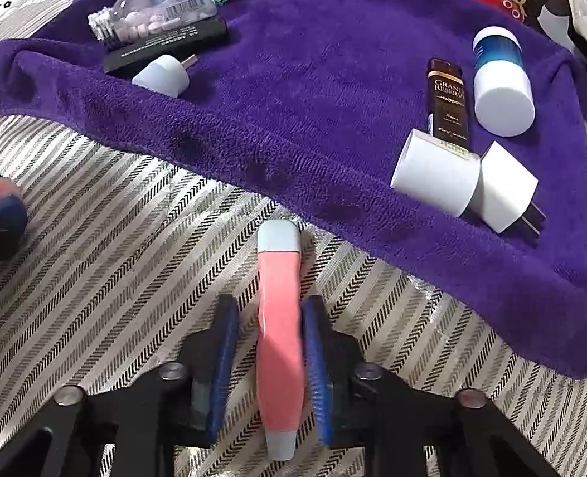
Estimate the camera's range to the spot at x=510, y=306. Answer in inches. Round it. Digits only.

4

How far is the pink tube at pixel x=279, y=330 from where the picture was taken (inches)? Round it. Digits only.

4

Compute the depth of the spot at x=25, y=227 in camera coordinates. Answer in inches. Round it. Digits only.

5

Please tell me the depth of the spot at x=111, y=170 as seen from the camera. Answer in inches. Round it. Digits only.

6

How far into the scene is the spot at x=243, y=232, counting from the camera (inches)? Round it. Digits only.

5

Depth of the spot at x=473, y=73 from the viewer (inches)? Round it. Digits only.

7

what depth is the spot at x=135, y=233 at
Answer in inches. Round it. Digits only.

5

